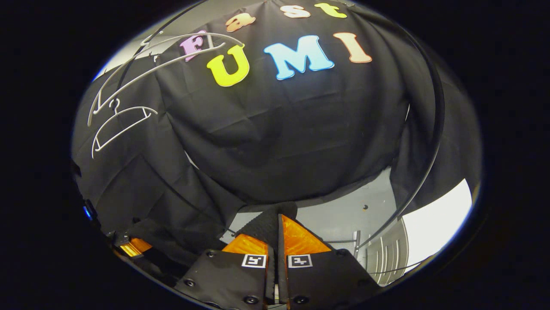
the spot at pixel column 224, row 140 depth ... 78.8cm
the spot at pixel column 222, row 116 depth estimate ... 74.3cm
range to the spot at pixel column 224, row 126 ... 76.0cm
